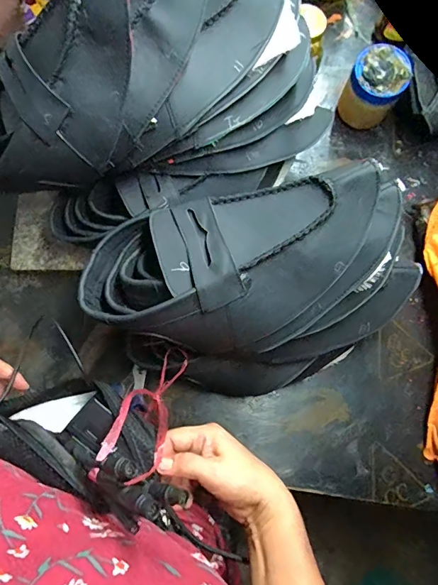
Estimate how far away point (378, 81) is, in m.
0.514
